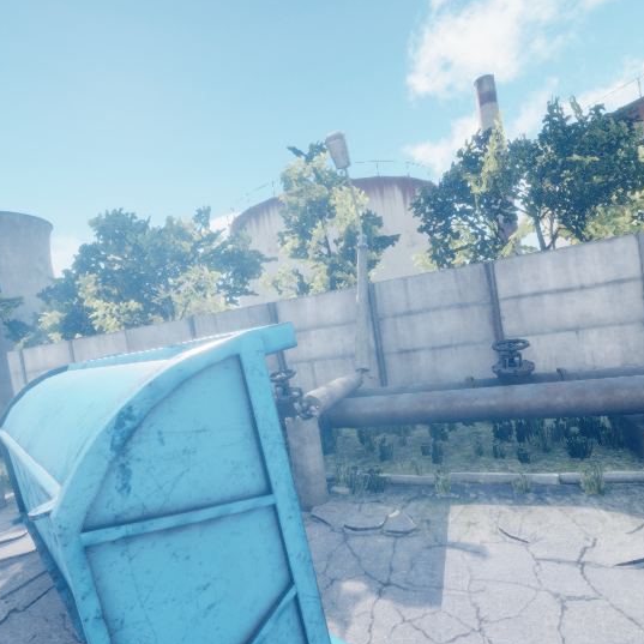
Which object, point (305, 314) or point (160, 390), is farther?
point (305, 314)

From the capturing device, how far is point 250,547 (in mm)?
2333

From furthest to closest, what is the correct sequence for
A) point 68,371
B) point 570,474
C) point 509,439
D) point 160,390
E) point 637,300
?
point 637,300, point 509,439, point 68,371, point 570,474, point 160,390

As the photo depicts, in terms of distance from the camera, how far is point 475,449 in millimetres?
7049

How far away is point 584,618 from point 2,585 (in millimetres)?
6780

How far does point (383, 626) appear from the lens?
3377 mm

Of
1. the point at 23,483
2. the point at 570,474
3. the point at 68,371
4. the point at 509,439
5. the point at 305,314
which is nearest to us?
the point at 23,483

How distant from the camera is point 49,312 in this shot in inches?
882

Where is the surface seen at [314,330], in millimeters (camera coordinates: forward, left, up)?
(10819, 211, -263)

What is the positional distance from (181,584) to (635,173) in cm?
1436

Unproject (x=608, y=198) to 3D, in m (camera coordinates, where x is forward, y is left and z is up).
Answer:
(13.47, -9.77, 4.17)

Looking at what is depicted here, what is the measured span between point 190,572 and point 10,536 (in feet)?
22.0

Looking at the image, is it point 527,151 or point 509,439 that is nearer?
point 509,439

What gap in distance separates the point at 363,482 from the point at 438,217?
32.5 ft

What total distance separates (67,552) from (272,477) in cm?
115

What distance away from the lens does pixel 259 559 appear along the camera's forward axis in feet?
7.77

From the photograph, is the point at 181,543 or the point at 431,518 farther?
the point at 431,518

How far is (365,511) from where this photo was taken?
219 inches

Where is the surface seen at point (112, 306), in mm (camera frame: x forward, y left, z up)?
(16033, 8822, 618)

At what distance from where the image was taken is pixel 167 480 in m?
2.04

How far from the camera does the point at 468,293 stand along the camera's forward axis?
9.40 meters

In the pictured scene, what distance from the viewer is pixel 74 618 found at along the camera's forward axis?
3072mm

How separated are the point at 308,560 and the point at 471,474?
426 centimetres
